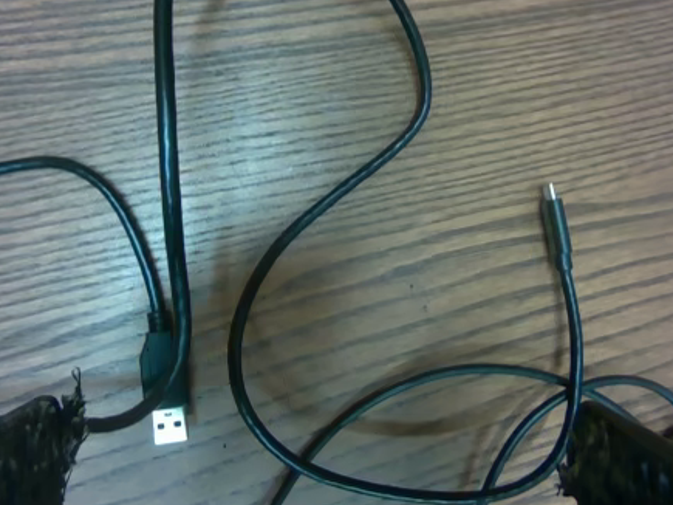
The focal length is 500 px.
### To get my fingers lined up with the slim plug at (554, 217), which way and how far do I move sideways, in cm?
The side offset from the fingertips to the slim plug at (554, 217) works out to 9.2 cm right.

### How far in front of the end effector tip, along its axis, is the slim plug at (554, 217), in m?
The gripper's remaining advance to be level with the slim plug at (554, 217) is 0.119 m.

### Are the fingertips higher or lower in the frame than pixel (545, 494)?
The fingertips are higher in the frame.

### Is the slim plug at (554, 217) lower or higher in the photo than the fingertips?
In the photo, the slim plug at (554, 217) appears higher than the fingertips.

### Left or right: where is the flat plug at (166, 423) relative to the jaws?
The lateral correction needed for the flat plug at (166, 423) is to the left.

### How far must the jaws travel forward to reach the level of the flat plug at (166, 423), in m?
Measured along the approach axis, the fingertips are short of the flat plug at (166, 423) by 0.066 m.

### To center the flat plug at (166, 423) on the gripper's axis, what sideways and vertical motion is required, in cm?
To line the gripper up with the flat plug at (166, 423) in its own frame, it should move 5.9 cm left and 6.5 cm down.

